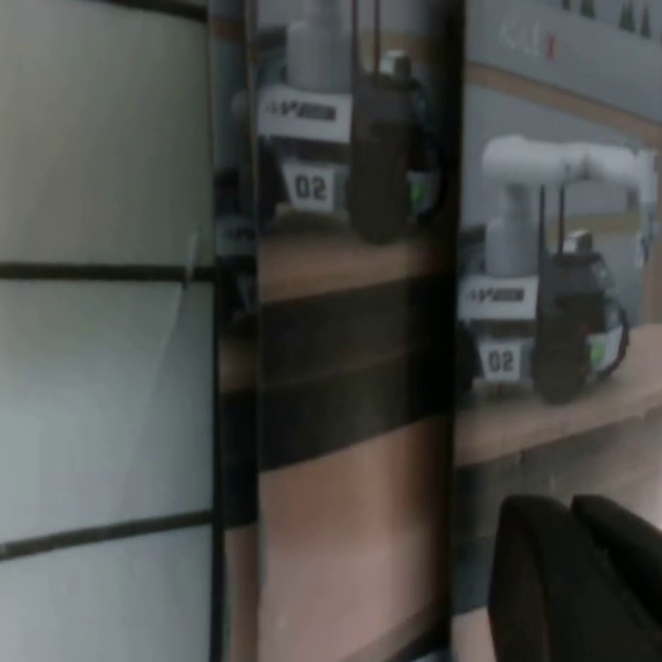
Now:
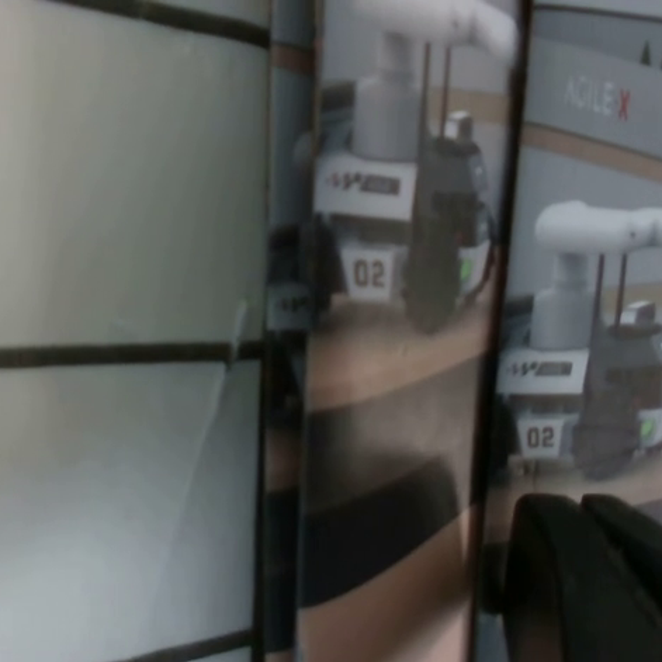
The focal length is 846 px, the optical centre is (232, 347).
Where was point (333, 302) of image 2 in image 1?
[278, 211]
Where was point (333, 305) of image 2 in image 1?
[278, 214]
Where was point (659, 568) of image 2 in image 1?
on the gripper
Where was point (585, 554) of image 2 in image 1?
on the gripper
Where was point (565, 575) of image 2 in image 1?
on the gripper
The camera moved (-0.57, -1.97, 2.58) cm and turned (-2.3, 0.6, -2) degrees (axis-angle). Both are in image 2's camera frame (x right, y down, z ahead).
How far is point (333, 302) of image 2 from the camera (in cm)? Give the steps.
Match in image 1: (278, 211)
Lens distortion: small
Corrected for the turn = (278, 211) rotated by (2.3, -0.6, 2) degrees = (275, 178)
Shift in y = 178 - 302 = -124 px
Pixels from centre = 178 - 347 = -169 px
Depth = (focal length * move down - pixels from centre * move ahead) / shift = (846 * (-1.97) - (-169) * 2.58) / (-124) = (-1666.62 - (-436.02)) / (-124) = -1230.6 / (-124) = 9.9 cm
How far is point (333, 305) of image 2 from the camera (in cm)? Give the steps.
Match in image 1: (278, 214)
Lens distortion: small
Corrected for the turn = (278, 214) rotated by (2.3, -0.6, 2) degrees = (275, 181)
Shift in y = 181 - 305 = -124 px
Pixels from centre = 181 - 347 = -166 px
Depth = (focal length * move down - pixels from centre * move ahead) / shift = (846 * (-1.97) - (-166) * 2.58) / (-124) = (-1666.62 - (-428.28)) / (-124) = -1238.34 / (-124) = 10.0 cm
